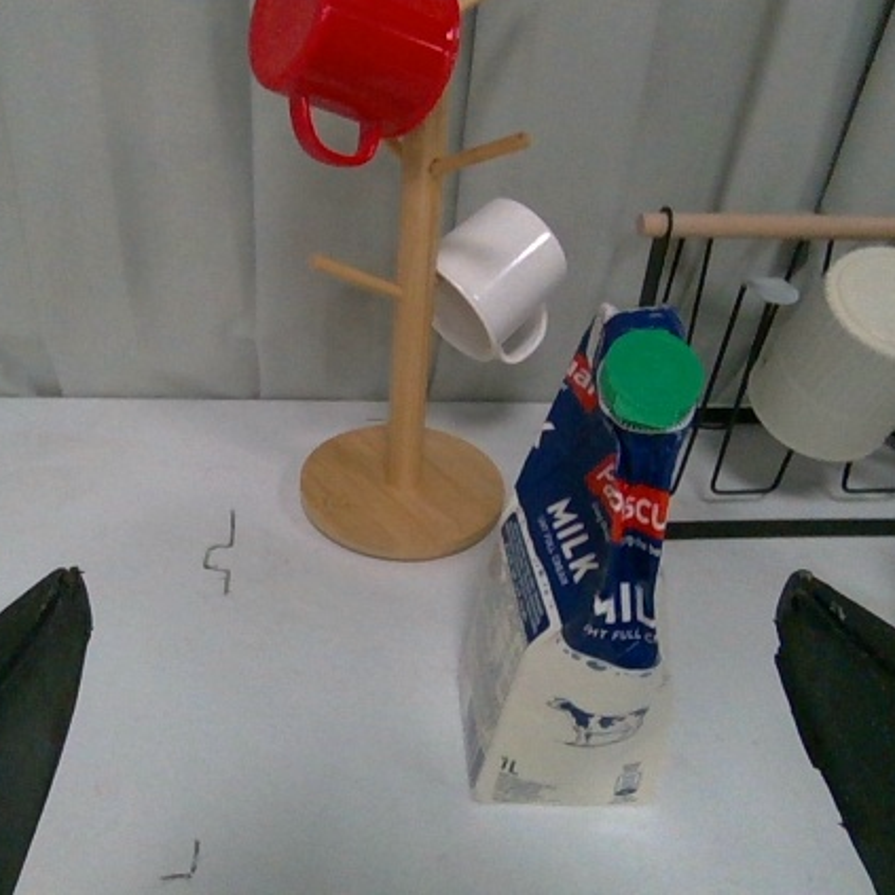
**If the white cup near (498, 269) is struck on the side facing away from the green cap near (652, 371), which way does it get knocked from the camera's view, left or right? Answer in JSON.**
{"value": "right"}

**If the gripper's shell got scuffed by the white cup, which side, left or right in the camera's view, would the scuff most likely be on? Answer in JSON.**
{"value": "right"}

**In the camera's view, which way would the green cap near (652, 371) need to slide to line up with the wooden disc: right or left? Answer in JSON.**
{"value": "left"}

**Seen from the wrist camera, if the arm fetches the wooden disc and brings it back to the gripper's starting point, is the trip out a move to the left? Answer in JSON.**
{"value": "no"}

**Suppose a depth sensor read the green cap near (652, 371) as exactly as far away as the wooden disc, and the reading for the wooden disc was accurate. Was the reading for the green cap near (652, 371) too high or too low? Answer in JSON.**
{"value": "too high"}

